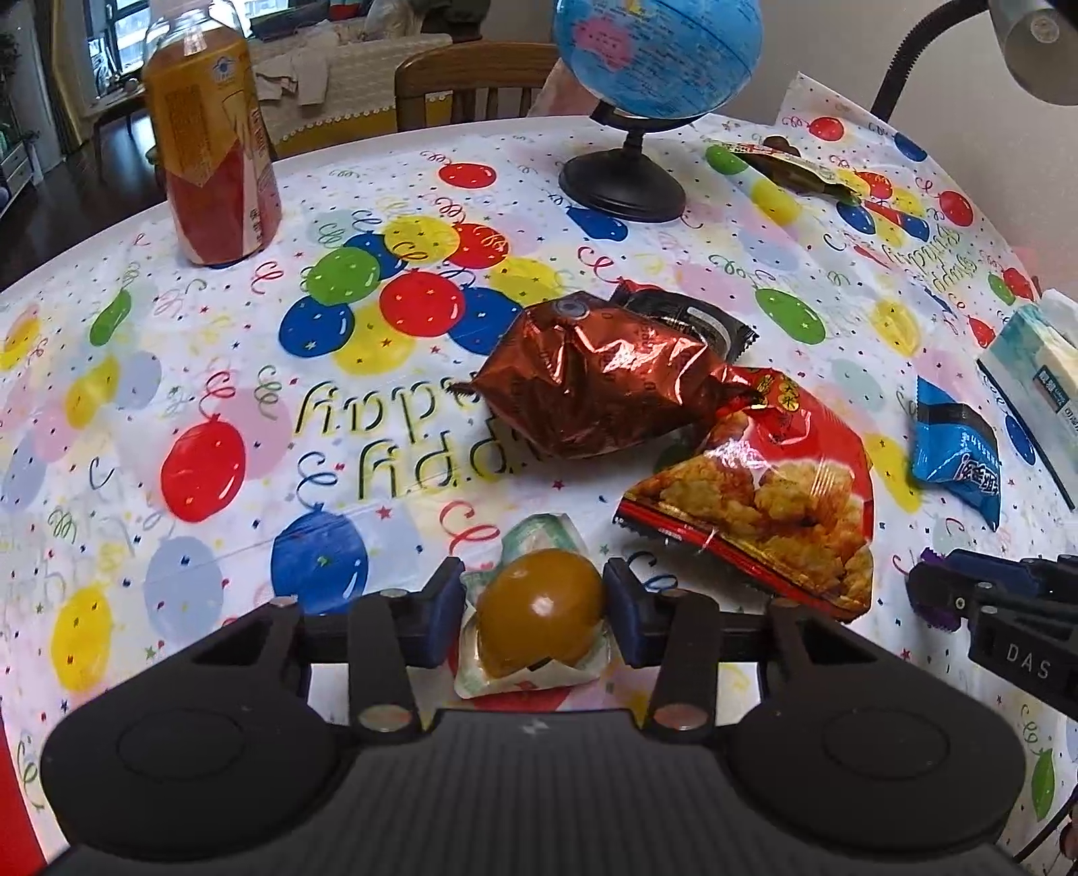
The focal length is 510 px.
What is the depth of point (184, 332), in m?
0.226
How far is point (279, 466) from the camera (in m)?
0.189
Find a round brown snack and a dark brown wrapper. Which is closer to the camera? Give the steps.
Round brown snack: pixel (540, 610), depth ≈ 13.2 cm
Dark brown wrapper: pixel (585, 375), depth ≈ 16.2 cm
Comparison: 13.2 < 16.2
Closer to the camera: round brown snack
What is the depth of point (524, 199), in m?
0.317
